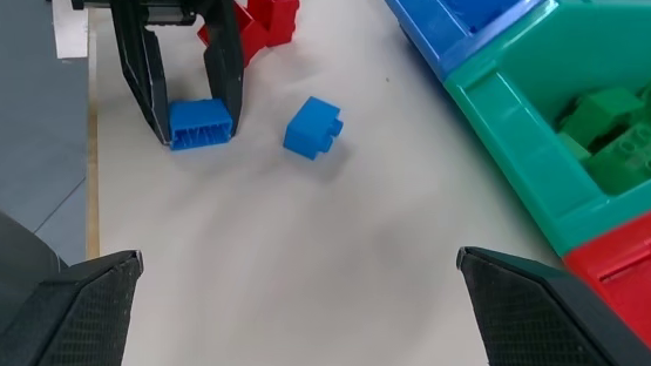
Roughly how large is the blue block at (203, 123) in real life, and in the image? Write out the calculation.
Real size ≈ 3.2 cm
Edge pixels: (170, 126), (233, 121)
Size in the image = √((233 - 170)² + (126 - 121)²) = 63 px
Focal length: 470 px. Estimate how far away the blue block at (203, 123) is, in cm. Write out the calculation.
Depth = focal length × real size / size in the image = 470 × 3.2 / 63 = 23.9 cm
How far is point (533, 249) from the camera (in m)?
0.233
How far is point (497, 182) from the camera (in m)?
0.260
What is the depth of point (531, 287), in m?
0.077
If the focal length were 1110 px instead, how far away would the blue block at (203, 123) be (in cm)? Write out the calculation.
Depth = focal length × real size / size in the image = 1110 × 3.2 / 63 = 56.4 cm
